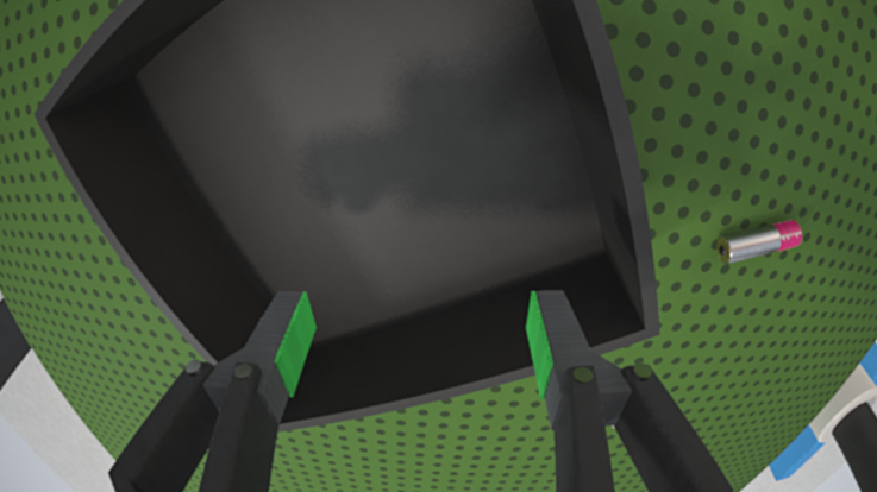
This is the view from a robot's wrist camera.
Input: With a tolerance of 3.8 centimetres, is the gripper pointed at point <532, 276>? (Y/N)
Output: N.
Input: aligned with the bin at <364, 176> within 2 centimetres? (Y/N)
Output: N.
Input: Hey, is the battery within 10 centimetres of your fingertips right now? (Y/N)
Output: N.
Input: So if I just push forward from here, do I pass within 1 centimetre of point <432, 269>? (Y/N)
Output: N.
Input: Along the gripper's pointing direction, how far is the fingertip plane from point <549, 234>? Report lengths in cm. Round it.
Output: 6
